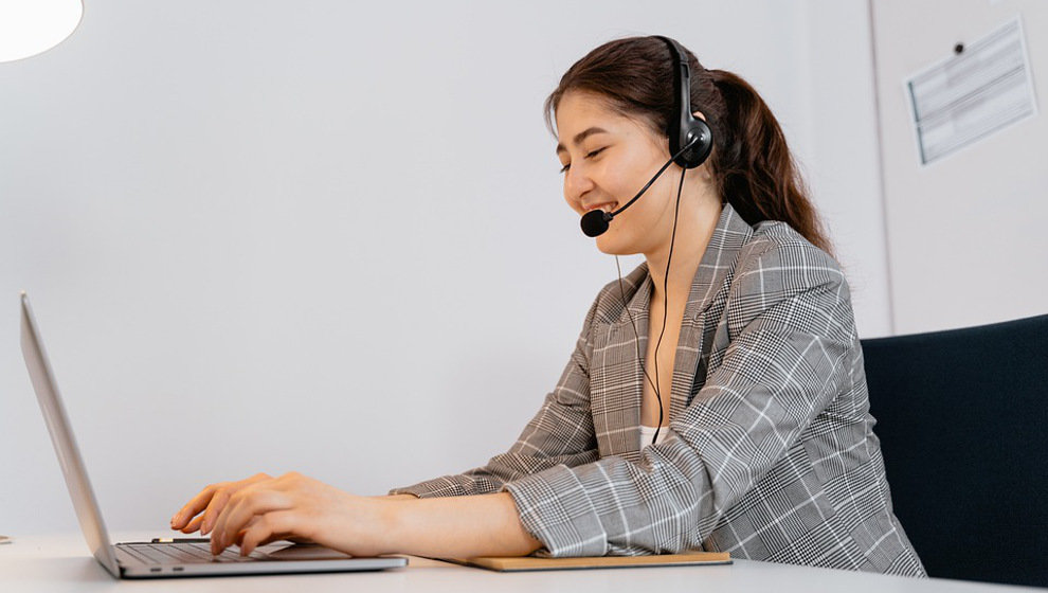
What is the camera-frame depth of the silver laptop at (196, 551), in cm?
66.2
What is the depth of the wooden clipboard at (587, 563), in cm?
72.6
